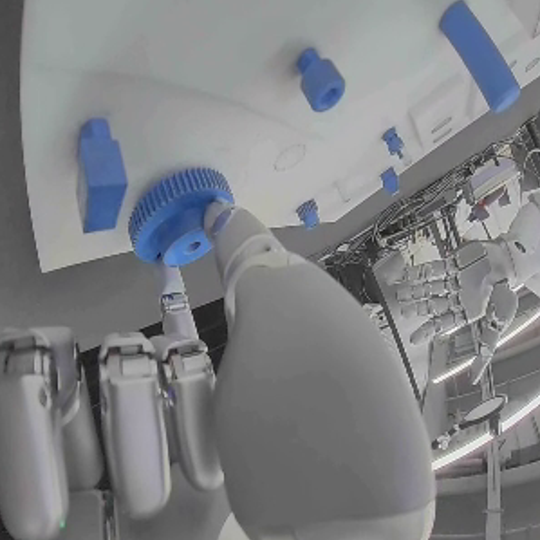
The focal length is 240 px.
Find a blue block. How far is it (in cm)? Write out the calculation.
Pixel: (102, 172)
Endpoints: (99, 117), (105, 229)
Size in the image = sqrt((105 - 99)^2 + (229 - 117)^2) = 112 px
True size ≈ 3.2 cm
Depth = focal length * true size / size in the image = 240 * 3.2 / 112 = 6.9 cm
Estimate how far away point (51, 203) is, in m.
0.085
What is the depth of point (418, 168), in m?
0.313
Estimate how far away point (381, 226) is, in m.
0.656
